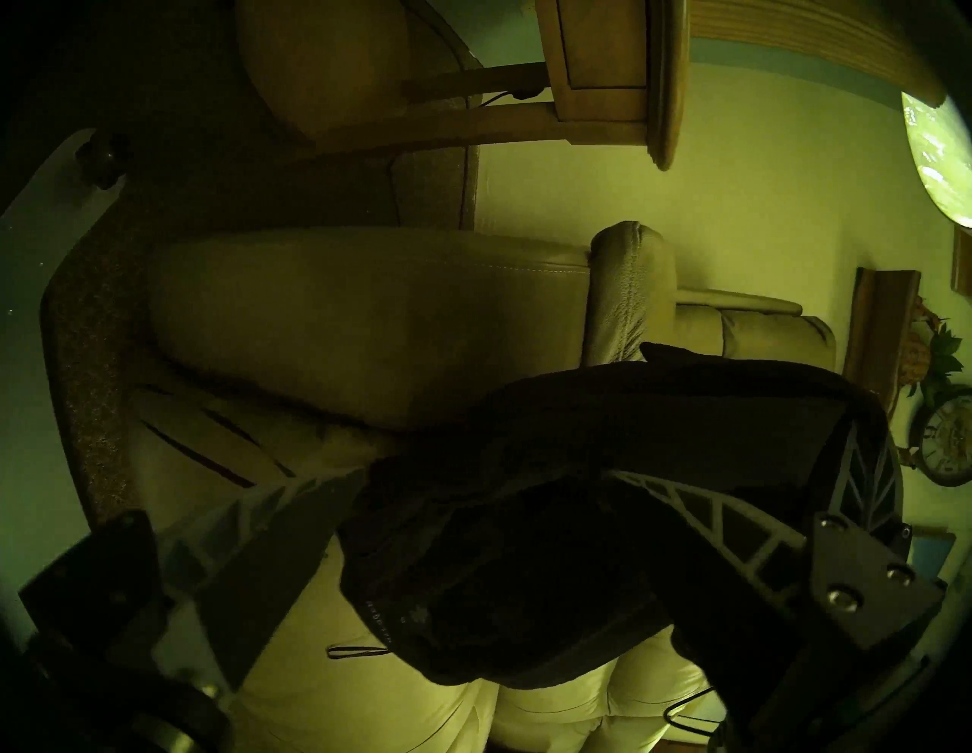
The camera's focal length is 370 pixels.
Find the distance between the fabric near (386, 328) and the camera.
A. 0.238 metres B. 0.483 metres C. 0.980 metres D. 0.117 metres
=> A. 0.238 metres
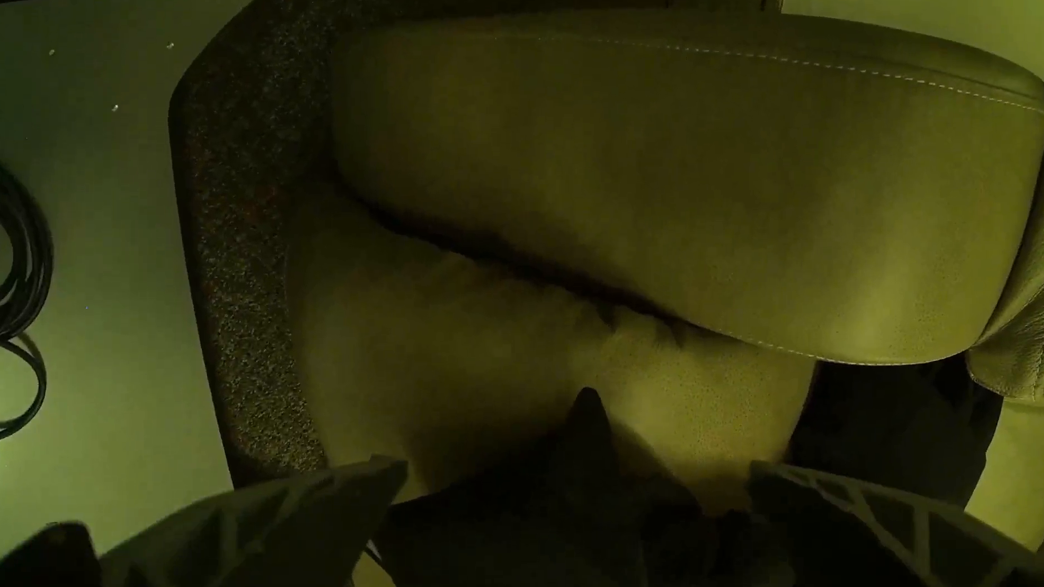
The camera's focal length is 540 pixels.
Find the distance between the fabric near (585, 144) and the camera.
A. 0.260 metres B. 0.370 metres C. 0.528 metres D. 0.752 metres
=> A. 0.260 metres
